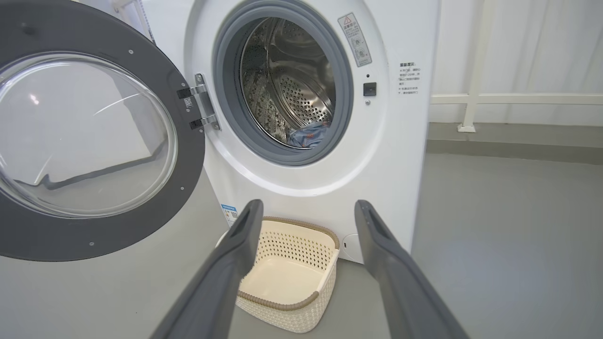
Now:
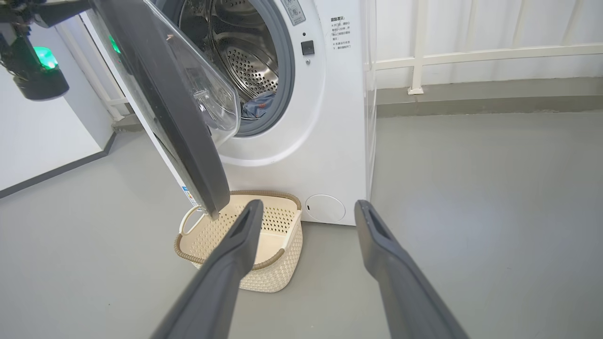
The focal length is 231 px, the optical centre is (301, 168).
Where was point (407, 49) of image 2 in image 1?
[460, 85]
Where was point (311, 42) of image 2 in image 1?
[374, 84]
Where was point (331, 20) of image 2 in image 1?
[401, 65]
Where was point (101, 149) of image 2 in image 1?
[150, 154]
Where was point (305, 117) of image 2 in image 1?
[357, 155]
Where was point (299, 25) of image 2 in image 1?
[364, 67]
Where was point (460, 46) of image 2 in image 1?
[520, 87]
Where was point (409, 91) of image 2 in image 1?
[459, 128]
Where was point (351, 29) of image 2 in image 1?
[420, 76]
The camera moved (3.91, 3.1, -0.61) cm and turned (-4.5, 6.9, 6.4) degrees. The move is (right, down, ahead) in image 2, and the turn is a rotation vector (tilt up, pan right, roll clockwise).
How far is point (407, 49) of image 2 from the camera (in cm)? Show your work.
In image 1: (460, 85)
Lens distortion: small
Corrected for the turn = (460, 85) rotated by (4.5, -6.9, -6.4) degrees = (416, 55)
Disparity in x = 416 − 407 = 9 px, too small to triangulate
Depth by eye ≈ 95.6 cm
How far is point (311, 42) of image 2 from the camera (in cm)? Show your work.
In image 1: (374, 84)
Lens distortion: small
Corrected for the turn = (374, 84) rotated by (4.5, -6.9, -6.4) degrees = (336, 59)
Disparity in x = 336 − 311 = 25 px
Pixels from centre = 336 − 301 = 35 px
Depth = (focal length × move right − pixels from centre × move ahead) / disparity = (231 × 3.91 − 35 × (-0.61)) / 25 = (903.21 − (-21.35)) / 25 = 924.56 / 25 = 37.0 cm
